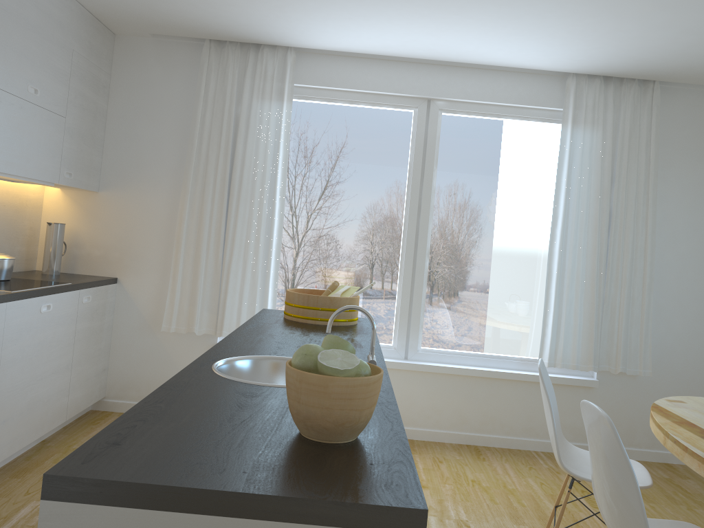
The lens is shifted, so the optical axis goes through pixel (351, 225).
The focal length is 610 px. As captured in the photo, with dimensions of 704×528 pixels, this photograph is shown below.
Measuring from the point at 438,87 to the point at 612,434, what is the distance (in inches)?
120

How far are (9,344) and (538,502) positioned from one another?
2.94 meters

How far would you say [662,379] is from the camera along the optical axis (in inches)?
172

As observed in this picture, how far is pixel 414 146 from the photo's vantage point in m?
4.47

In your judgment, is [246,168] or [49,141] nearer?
[49,141]

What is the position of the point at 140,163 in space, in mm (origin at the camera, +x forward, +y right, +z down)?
(4393, -1526, -445)

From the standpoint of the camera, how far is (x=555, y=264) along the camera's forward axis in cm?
432

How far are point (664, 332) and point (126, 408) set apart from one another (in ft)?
12.8

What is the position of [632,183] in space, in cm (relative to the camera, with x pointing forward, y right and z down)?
(433, 200, -30)

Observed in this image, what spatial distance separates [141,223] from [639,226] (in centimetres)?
356

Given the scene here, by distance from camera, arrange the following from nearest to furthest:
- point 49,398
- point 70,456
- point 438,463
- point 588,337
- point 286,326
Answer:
point 70,456 → point 286,326 → point 49,398 → point 438,463 → point 588,337

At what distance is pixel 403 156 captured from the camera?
449cm

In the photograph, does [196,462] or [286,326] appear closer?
[196,462]

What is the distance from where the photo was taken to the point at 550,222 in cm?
448

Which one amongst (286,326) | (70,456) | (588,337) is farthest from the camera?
(588,337)

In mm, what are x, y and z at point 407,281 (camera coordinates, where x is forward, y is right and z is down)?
(4436, 403, 408)

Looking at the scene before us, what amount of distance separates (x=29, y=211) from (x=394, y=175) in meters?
2.57

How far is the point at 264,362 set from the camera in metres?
2.00

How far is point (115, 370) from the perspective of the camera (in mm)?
4352

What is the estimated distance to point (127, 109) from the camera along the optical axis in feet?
14.5

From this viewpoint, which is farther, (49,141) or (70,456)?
(49,141)

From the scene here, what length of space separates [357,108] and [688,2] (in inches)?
87.2

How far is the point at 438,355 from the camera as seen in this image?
4419 millimetres
